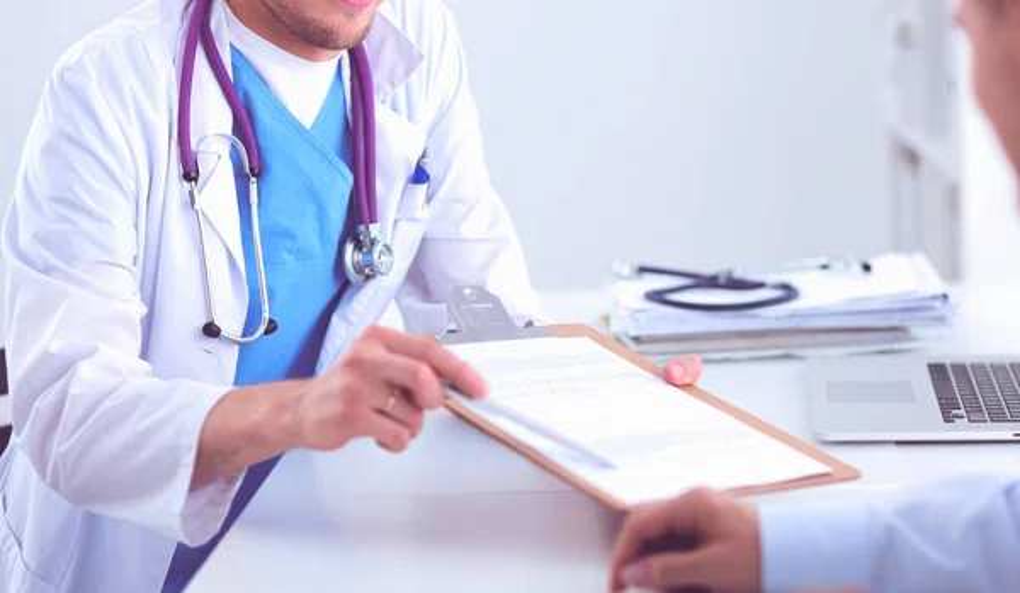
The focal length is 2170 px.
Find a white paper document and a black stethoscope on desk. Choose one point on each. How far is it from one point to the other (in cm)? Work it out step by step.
White paper document: pixel (624, 420), depth ≈ 155.6 cm
Black stethoscope on desk: pixel (736, 286), depth ≈ 198.8 cm
Offset in the image plane ≈ 16.0 cm
Depth offset = 198.8 - 155.6 = 43.2 cm
Straight-line distance = sqrt(offset in the image plane^2 + depth offset^2) = sqrt(16.0^2 + 43.2^2) = 46.1 cm
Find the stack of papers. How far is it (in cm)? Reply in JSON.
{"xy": [793, 321], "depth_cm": 191.7}
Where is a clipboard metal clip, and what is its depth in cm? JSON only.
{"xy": [483, 318], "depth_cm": 176.0}
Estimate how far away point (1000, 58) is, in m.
1.304
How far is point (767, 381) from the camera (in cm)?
182.8
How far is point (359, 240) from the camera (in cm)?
191.3
